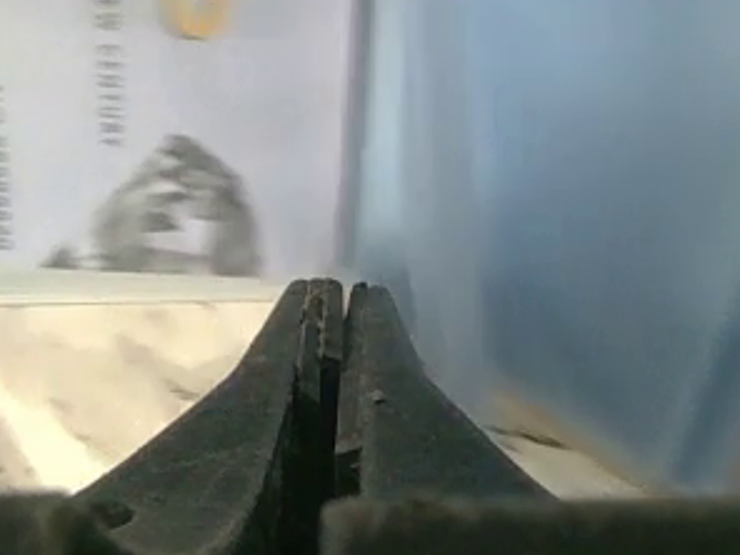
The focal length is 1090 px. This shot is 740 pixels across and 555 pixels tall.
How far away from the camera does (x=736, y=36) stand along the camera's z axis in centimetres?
11.2

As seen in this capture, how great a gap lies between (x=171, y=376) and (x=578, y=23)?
0.115 meters

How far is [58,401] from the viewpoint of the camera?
0.779 ft

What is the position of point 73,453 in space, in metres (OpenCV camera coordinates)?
(-0.064, 0.038, 0.242)

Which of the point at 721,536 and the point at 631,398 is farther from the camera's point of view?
the point at 631,398

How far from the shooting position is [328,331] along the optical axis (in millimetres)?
123

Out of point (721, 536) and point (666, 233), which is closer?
point (721, 536)

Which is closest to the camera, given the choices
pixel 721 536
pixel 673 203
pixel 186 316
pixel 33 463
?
pixel 721 536

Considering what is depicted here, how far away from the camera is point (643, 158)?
0.125m

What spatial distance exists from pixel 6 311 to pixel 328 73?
0.409 ft

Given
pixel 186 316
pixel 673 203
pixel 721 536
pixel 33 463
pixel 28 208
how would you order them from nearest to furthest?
1. pixel 721 536
2. pixel 673 203
3. pixel 28 208
4. pixel 186 316
5. pixel 33 463

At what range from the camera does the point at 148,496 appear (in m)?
0.080

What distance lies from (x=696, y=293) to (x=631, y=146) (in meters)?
0.019

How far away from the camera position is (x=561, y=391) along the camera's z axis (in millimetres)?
145

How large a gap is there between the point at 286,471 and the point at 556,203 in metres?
0.061

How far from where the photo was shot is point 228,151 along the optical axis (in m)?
0.147

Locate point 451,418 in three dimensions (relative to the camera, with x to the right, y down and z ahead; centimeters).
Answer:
(0.7, 1.2, 9.6)

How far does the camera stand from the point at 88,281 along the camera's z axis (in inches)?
6.13

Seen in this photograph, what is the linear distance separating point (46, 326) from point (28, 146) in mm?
91

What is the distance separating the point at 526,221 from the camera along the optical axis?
13.8 cm

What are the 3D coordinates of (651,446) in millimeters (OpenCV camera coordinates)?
(36, 21, 139)

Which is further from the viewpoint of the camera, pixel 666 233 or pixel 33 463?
pixel 33 463
